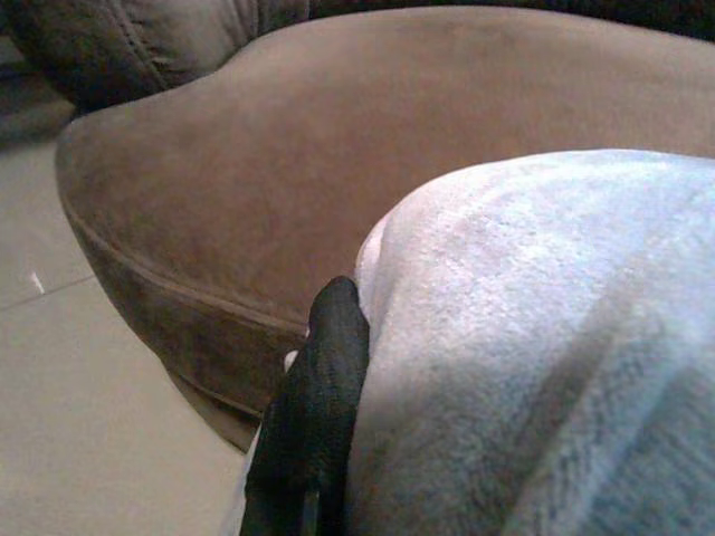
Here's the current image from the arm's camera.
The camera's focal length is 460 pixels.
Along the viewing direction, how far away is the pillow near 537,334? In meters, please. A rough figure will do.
0.06
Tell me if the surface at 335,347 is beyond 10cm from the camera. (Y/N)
N.
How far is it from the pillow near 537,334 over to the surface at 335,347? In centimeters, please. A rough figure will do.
3
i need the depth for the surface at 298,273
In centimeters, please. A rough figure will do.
25
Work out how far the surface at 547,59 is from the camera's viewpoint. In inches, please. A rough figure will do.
15
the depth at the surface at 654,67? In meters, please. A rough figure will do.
0.37
